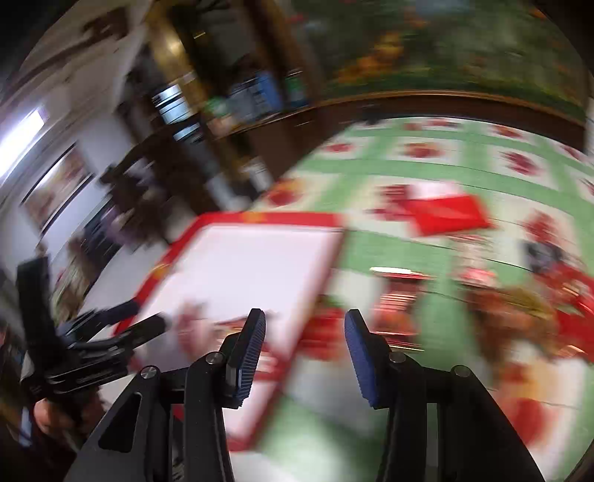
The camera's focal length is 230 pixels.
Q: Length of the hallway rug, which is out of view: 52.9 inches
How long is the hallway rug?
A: The hallway rug is 52.9 inches long.
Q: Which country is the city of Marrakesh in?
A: Marrakesh is in Morocco.
Q: Where along the depth axis is the green checked desk seen at (438, 163), counting from the camera (inches)? No need to be exact. Digits only.
A: 12
Q: Of the red-rimmed white tray seen at (336, 223) and the spot at (337, 361), which is a longer way from the camera?
A: red-rimmed white tray seen at (336, 223)
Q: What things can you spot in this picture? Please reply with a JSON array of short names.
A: ["black gripper fingers", "white box or tray with red rim", "green and white checked tablecloth", "small shiny packets", "red packet", "framed picture on wall", "bright ceiling light"]
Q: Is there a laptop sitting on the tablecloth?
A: No, there is no laptop on the tablecloth.
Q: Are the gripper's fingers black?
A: Yes, they are black.
